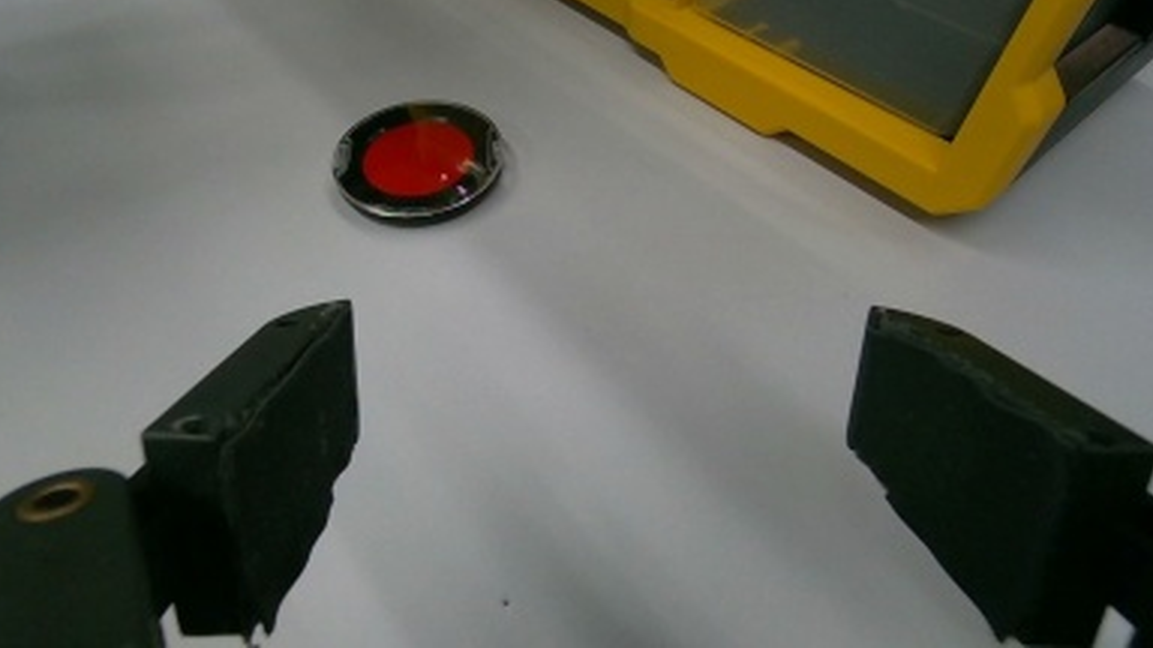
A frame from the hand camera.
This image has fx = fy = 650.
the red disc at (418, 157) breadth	0.04 m
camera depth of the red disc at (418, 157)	0.24 m
